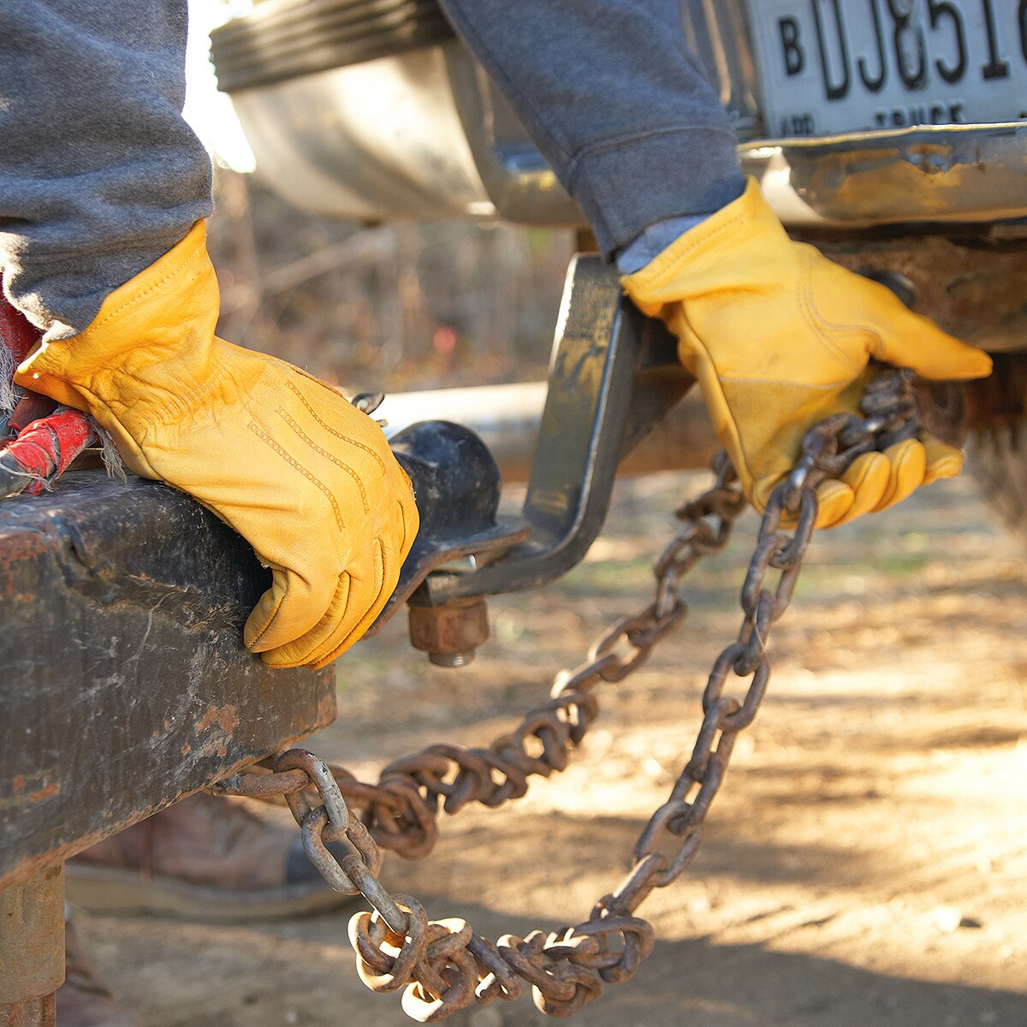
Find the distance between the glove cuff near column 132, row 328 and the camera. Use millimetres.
Its depth is about 1030 millimetres.

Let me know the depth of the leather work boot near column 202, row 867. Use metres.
The leather work boot near column 202, row 867 sits about 1.717 metres away.

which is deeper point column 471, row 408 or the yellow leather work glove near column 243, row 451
Farther: point column 471, row 408

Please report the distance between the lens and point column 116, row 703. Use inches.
Roughly 40.0 inches.

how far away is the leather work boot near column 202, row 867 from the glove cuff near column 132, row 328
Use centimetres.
Straight line: 81.1 centimetres.

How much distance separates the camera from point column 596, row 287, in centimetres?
137.3 centimetres or so.

